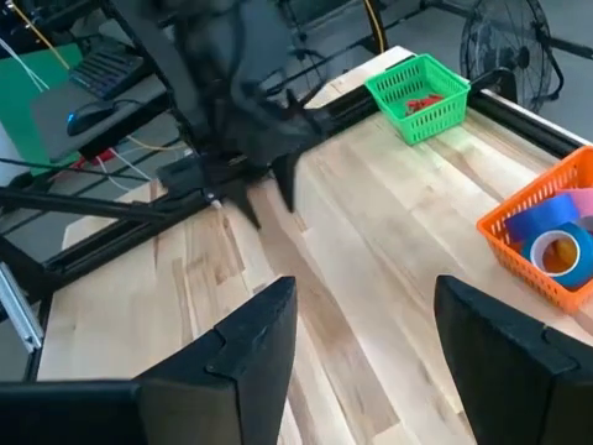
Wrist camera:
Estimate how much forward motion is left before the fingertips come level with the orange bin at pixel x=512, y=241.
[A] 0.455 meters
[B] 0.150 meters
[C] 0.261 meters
C

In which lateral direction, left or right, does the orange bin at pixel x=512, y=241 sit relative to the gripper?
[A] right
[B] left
A

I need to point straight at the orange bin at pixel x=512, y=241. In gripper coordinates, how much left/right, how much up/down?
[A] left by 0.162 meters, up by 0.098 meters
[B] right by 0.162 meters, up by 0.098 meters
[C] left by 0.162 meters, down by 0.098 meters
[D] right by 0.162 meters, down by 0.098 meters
D

